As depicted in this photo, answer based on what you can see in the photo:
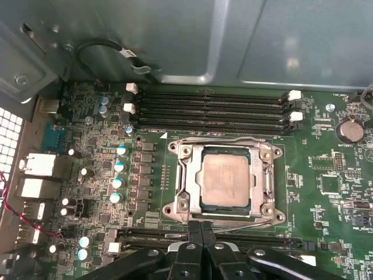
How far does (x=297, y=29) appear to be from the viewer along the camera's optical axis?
15.1 cm

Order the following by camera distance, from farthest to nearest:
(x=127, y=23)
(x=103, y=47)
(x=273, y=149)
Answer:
(x=273, y=149) → (x=103, y=47) → (x=127, y=23)

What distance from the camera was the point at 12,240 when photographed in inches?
6.84

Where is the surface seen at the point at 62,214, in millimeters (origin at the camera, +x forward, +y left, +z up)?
(186, 99, -58)

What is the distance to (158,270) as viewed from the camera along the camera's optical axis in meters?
0.10

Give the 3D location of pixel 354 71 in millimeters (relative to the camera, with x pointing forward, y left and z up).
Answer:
(191, -141, 60)

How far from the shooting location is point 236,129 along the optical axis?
0.21 meters

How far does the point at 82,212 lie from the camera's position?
0.19 meters

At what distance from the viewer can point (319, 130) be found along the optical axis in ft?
0.70

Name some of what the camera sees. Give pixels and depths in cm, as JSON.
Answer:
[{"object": "silvery cpu cover", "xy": [195, 181], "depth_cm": 19.6}]

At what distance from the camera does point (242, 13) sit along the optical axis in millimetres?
142

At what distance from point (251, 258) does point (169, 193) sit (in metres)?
0.11

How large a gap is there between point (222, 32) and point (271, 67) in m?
0.06

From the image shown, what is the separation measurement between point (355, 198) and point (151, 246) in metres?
0.18

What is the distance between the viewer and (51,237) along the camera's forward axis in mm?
190

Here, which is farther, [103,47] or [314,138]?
[314,138]

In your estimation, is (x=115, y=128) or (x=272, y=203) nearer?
(x=272, y=203)
